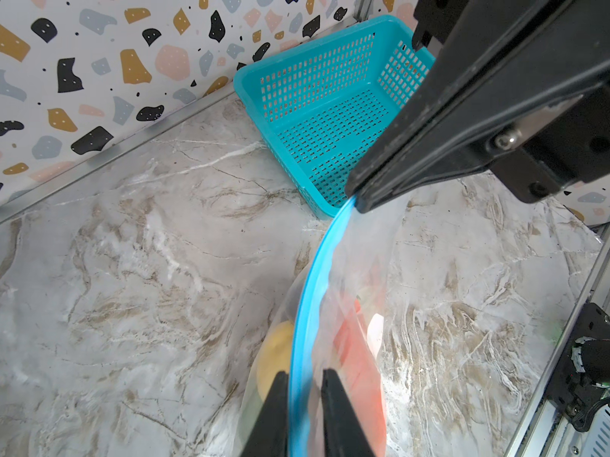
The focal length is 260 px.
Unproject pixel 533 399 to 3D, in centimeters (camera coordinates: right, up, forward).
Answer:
(35.6, -24.9, 38.8)

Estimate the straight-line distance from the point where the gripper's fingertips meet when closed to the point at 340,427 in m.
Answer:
0.03

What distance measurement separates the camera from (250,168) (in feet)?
1.48

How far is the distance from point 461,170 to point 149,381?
39.3 cm

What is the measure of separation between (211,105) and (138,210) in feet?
0.73

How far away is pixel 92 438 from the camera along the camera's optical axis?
0.29m

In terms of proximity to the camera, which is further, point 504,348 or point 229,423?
point 504,348

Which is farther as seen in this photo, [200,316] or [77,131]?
[77,131]

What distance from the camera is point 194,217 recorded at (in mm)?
404

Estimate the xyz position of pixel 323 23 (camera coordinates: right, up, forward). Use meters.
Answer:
(0.045, 0.451, 0.631)

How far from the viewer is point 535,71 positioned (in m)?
0.07

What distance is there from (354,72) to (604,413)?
692mm

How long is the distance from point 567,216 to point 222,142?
704 mm

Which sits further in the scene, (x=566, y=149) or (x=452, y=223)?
(x=452, y=223)

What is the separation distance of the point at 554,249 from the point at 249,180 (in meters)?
0.59

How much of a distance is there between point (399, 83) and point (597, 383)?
58.4 cm

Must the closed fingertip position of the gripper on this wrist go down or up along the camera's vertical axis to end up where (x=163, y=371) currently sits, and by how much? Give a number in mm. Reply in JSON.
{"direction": "down", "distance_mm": 118}

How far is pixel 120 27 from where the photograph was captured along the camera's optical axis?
0.35 meters

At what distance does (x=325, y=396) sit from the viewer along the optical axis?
7.9 cm

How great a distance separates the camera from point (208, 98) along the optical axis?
19.81 inches

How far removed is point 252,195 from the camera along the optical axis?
17.10 inches

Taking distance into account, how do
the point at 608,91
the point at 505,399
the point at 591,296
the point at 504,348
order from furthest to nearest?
the point at 591,296, the point at 504,348, the point at 505,399, the point at 608,91

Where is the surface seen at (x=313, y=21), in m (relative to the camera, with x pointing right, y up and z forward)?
(0.020, 0.435, 0.602)

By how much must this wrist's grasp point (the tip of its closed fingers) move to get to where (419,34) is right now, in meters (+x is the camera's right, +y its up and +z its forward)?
(0.059, 0.146, 0.043)

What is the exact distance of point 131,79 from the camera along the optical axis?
0.40 m

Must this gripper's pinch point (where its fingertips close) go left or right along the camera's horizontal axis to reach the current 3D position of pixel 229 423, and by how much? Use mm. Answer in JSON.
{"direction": "left", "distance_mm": 95}

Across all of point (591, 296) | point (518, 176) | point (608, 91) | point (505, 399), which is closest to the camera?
point (608, 91)
